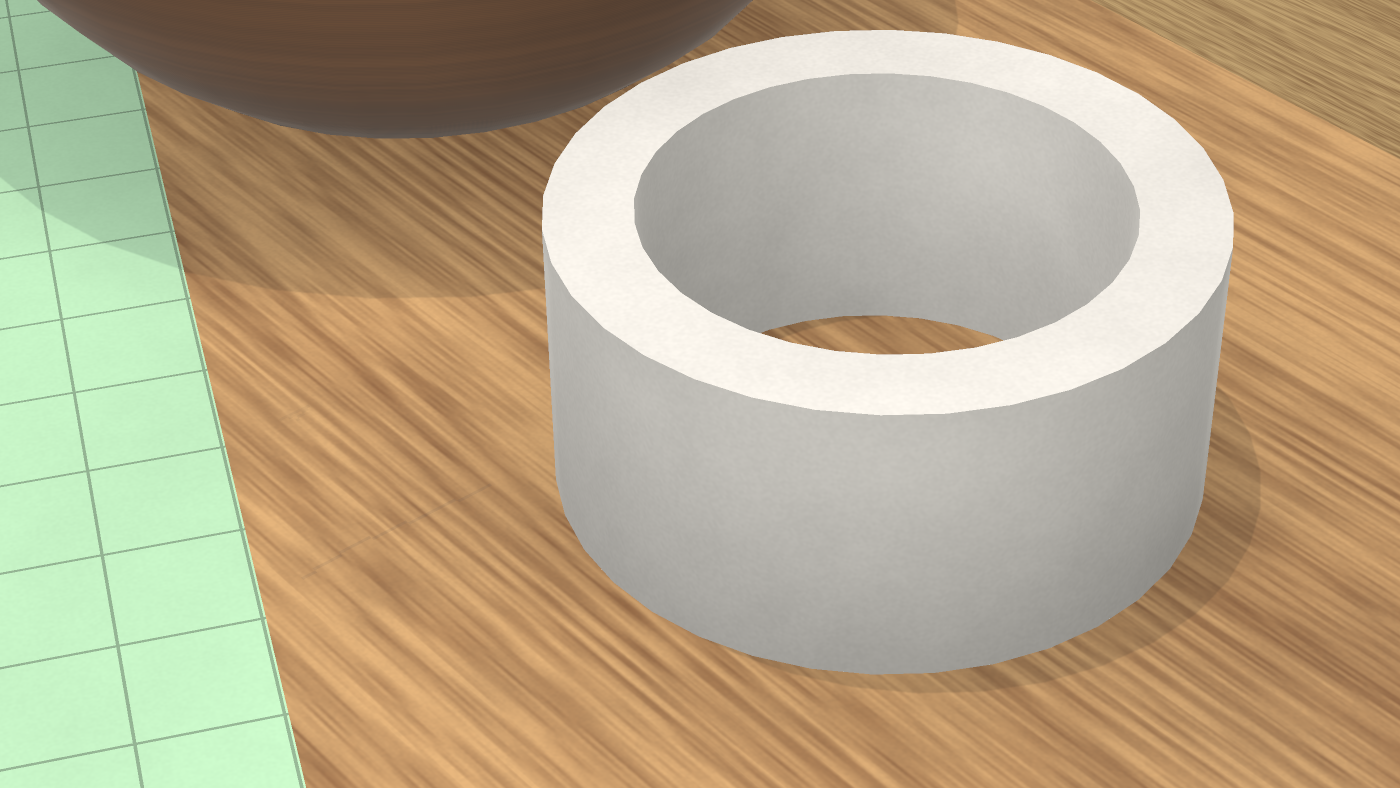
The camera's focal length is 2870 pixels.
> pixel (521,329) vs pixel (1074,572), which is further away
pixel (521,329)
> In terms of distance to the camera, which is greater: pixel (711,389) or pixel (145,361)?
pixel (145,361)
> If you measured straight from pixel (911,393) to pixel (654,293) with a ruler, what would you get, in millimeters?
43
> Compute the depth of pixel (654,293) in camera coordinates. Answer in millimeters.
414
> What's the depth to pixel (911,393), in millimeters?
395
> How far is pixel (700,321) from me, looking through this camera, in millimeters?
409
> If I drew a straight line from pixel (145,361) to pixel (700,321), how long would it be, in millimeters?
119
